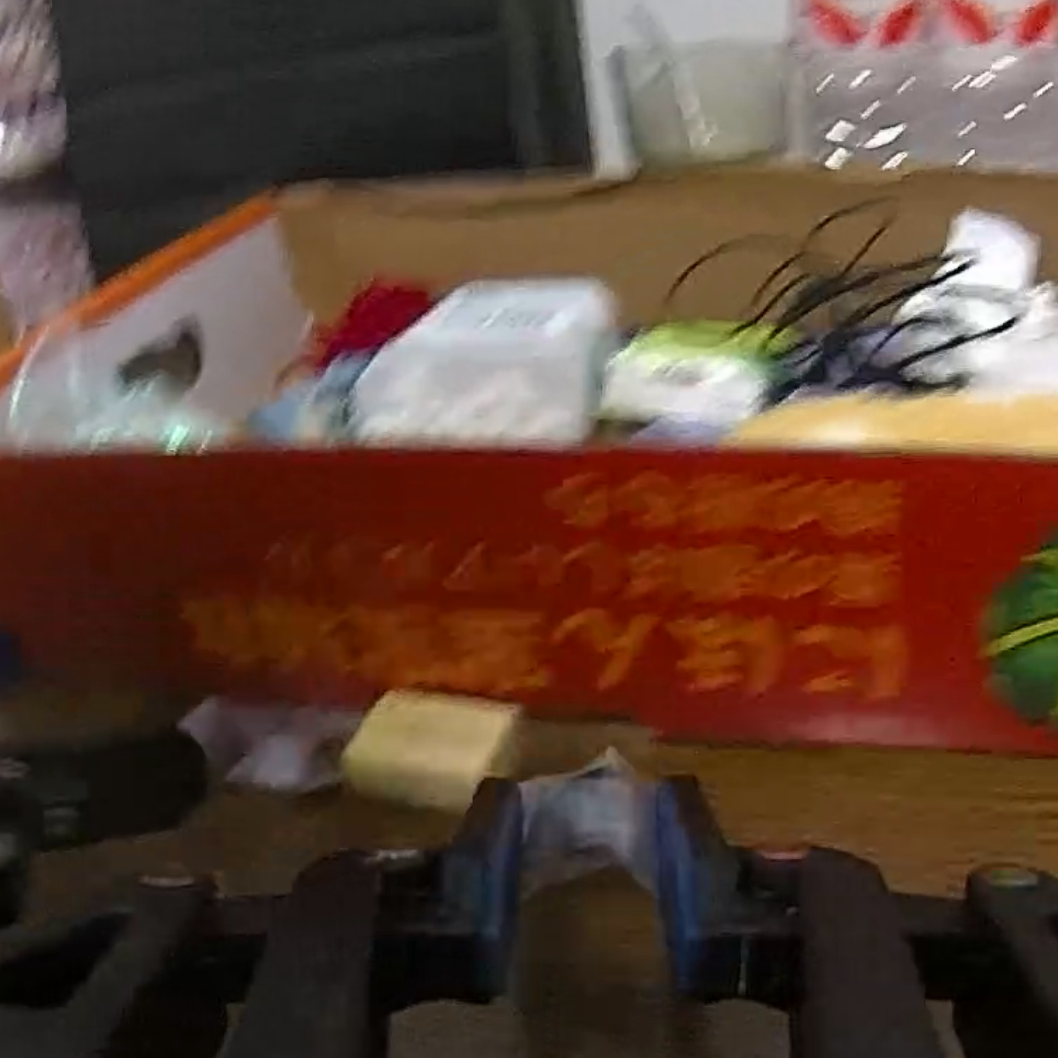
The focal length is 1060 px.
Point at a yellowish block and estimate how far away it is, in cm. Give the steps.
Position in the image: (416, 751)
Endpoints: (351, 739), (516, 763)
Size in the image = √((516 - 351)² + (763 - 739)²) = 167 px
Physical size ≈ 3.4 cm
Distance = focal length × physical size / size in the image = 1060 × 3.4 / 167 = 21.6 cm
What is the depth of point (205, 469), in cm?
19.9
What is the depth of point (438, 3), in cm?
39.6
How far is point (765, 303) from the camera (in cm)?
38.3
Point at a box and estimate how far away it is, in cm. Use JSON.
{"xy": [1027, 605], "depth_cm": 17.8}
